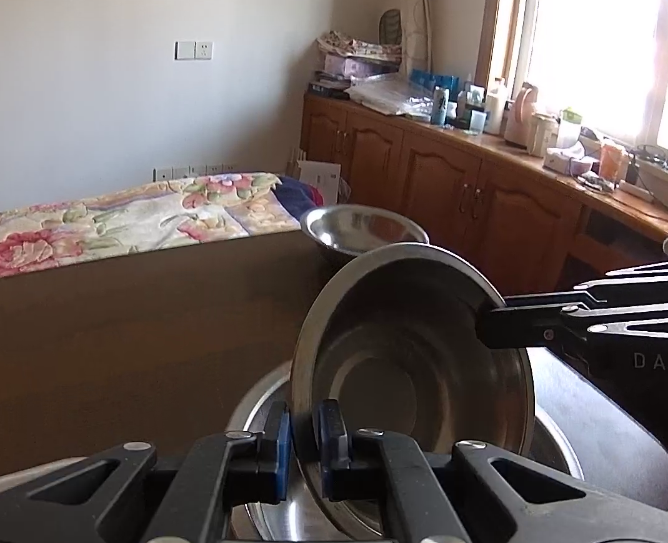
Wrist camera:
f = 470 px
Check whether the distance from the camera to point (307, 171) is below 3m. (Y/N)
Y
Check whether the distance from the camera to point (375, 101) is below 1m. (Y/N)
N
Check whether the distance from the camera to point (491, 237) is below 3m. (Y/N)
Y
